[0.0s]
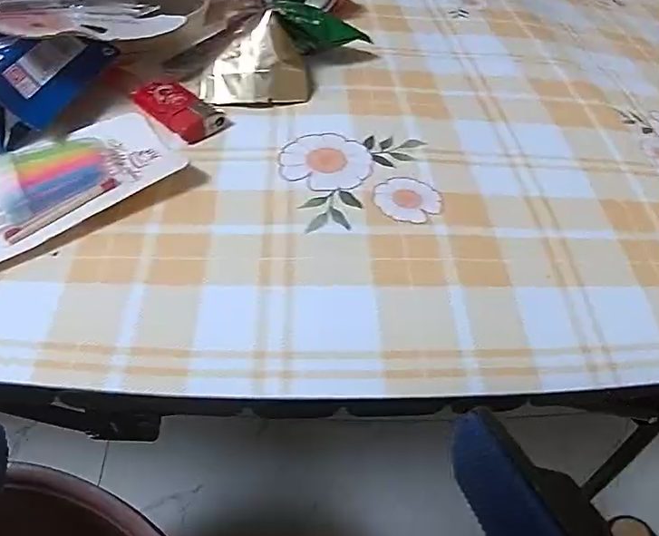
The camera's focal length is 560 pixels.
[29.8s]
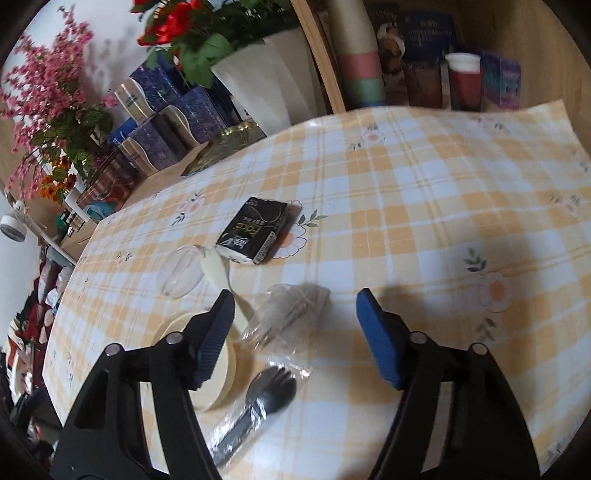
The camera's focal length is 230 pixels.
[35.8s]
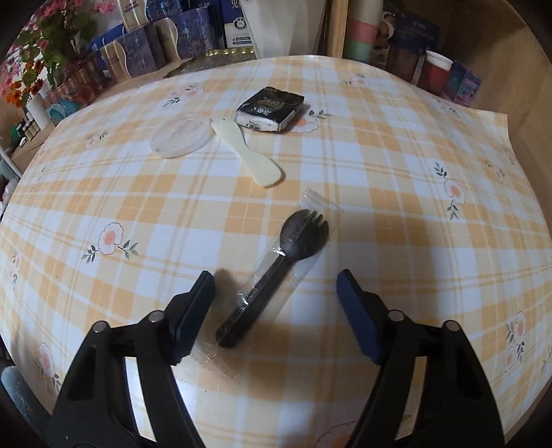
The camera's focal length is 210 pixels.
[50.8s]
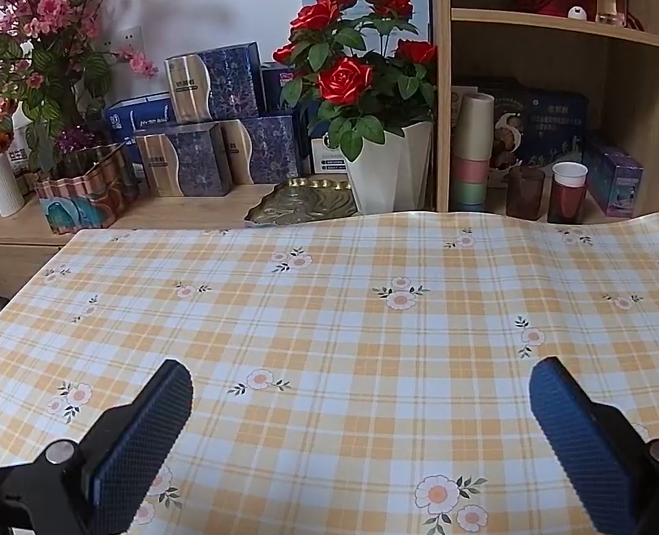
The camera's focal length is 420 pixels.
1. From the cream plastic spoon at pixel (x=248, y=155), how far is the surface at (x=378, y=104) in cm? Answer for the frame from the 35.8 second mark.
about 19.7cm
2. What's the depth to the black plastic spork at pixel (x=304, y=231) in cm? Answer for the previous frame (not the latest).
about 13.7cm
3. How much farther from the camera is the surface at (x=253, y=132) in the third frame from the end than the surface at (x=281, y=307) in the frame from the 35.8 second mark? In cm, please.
37.1cm
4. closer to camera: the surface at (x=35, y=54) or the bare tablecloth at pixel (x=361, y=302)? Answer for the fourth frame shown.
the bare tablecloth at pixel (x=361, y=302)
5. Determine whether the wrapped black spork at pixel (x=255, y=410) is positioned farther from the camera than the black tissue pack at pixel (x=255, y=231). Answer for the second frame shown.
no
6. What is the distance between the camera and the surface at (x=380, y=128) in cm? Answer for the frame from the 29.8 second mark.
about 26.4cm
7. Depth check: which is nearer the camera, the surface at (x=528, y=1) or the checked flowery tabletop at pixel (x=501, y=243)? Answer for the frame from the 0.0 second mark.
the checked flowery tabletop at pixel (x=501, y=243)
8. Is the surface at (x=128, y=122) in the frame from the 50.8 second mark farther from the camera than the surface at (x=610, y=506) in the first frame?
yes
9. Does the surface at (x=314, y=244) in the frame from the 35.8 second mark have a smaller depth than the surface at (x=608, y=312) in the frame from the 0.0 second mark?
yes
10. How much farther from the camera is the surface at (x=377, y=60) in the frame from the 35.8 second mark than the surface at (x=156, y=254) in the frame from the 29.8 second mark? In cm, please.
6.1cm
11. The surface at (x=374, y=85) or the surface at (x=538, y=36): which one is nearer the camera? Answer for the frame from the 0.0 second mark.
the surface at (x=374, y=85)
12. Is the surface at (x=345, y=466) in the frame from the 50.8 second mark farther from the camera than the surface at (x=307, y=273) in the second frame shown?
yes
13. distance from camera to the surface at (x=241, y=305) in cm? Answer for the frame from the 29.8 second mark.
about 17.4cm
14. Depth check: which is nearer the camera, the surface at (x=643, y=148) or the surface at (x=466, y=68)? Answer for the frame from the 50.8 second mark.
the surface at (x=643, y=148)
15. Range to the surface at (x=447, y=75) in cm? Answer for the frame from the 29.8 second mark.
about 24.9cm
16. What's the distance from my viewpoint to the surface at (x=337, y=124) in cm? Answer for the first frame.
about 24.7cm
